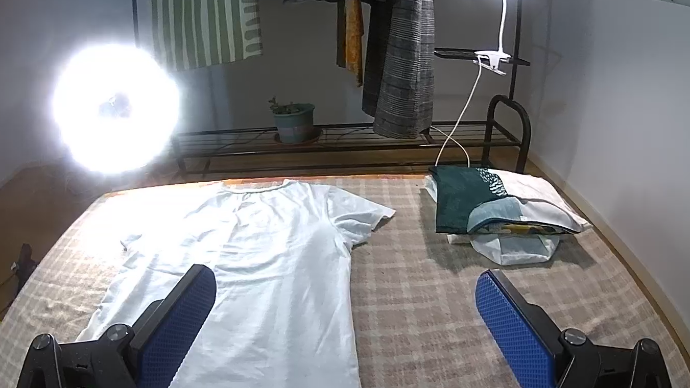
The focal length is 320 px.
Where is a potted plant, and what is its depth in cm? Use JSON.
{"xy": [293, 119], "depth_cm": 103.9}
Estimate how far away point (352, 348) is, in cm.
31.5
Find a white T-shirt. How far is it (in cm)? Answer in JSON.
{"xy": [267, 382], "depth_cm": 27.5}
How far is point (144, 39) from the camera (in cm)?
87.9
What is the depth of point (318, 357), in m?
0.305
